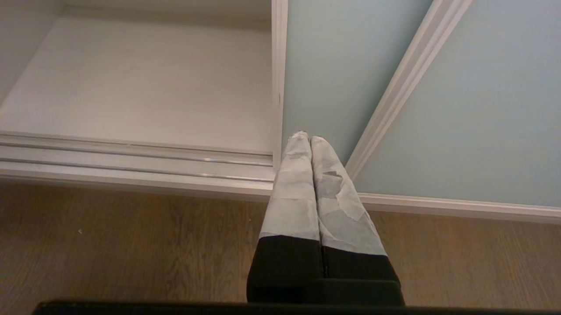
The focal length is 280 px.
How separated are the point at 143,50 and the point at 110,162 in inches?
13.72

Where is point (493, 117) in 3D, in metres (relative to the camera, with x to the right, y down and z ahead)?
(0.298, -0.058, 0.391)

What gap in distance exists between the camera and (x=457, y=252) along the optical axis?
67.6 cm

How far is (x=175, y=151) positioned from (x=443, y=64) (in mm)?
581

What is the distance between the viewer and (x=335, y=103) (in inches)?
17.13

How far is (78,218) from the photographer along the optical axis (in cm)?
66.6

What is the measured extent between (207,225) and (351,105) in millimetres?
438

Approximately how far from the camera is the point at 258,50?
2.686ft

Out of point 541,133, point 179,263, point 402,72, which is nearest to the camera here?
point 402,72

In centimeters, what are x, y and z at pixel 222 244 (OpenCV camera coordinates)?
(-13.4, 19.7, 65.2)

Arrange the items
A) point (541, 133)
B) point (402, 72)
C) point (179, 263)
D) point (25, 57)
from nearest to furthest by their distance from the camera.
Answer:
point (402, 72), point (541, 133), point (179, 263), point (25, 57)

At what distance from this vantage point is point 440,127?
417 mm

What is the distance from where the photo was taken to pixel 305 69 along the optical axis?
374 millimetres

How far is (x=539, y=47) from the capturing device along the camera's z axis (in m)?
0.286

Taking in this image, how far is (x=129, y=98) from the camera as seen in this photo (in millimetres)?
732

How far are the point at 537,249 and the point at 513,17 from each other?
2.275ft

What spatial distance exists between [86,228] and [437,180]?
0.791 meters

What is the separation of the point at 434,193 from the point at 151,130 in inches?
27.13

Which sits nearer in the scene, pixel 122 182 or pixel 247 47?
pixel 122 182

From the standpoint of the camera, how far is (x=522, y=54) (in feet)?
0.969

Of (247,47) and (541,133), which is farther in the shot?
(247,47)

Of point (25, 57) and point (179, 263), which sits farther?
point (25, 57)

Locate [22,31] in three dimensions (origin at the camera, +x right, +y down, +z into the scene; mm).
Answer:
(-683, -338, 744)
